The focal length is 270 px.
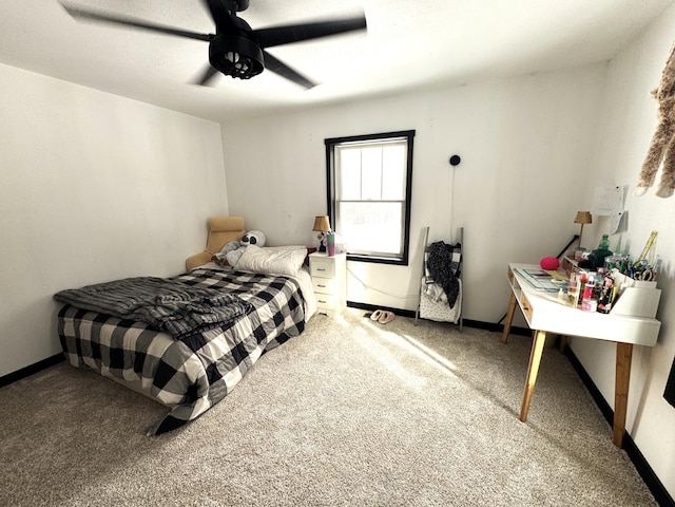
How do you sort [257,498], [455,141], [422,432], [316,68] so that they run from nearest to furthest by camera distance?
[257,498], [422,432], [316,68], [455,141]

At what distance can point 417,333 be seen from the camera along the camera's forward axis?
2.69 m

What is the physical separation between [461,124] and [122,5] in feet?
8.29

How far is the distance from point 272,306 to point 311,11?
208cm

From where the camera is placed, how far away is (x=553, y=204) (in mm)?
2342

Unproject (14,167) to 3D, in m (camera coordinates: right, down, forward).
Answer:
(-2.43, -0.65, 2.00)

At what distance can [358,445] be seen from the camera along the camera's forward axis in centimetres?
149

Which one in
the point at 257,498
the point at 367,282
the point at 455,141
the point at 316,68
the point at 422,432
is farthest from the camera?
the point at 367,282

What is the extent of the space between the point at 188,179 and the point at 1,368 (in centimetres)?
228

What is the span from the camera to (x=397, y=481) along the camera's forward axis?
1299mm

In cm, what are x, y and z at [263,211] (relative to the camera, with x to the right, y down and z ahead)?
(-100, -56, 359)

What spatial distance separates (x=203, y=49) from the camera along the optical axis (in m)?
1.76

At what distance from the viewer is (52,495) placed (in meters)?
1.26

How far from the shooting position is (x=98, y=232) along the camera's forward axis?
98.3 inches

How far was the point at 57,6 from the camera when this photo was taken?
4.39 feet

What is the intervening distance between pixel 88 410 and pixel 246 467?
1.25 metres

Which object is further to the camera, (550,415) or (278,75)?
(278,75)

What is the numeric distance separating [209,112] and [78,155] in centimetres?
136

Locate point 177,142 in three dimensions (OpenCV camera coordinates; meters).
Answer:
(-1.86, -1.30, 3.10)

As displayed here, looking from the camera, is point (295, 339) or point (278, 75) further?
point (295, 339)

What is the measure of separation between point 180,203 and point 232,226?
25.7 inches

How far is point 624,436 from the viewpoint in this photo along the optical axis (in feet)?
4.75

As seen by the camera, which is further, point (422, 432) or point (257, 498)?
point (422, 432)
